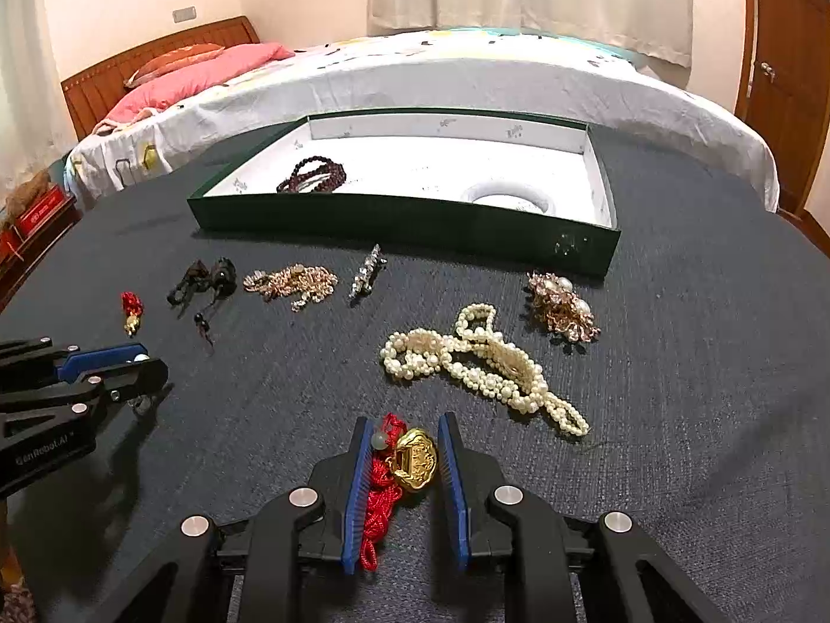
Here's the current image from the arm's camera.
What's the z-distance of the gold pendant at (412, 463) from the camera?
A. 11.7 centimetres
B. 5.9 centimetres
A
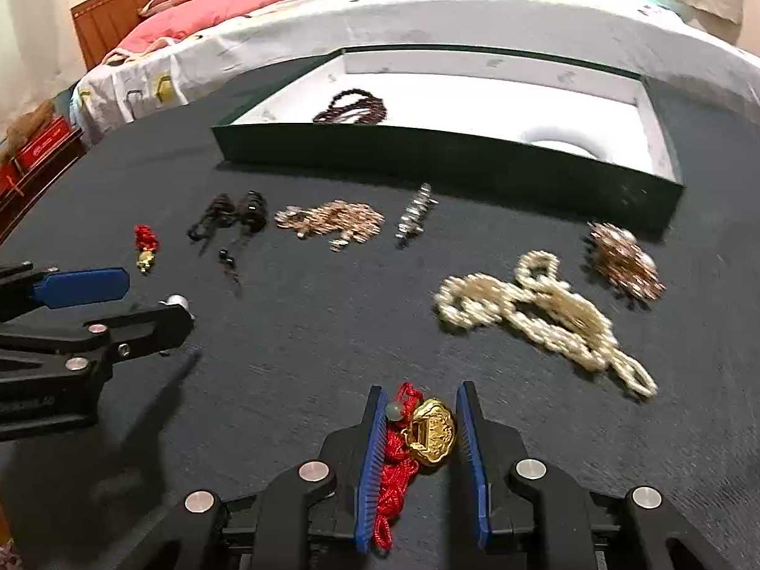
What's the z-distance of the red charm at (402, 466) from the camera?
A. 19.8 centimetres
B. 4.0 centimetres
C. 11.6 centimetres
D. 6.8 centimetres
C
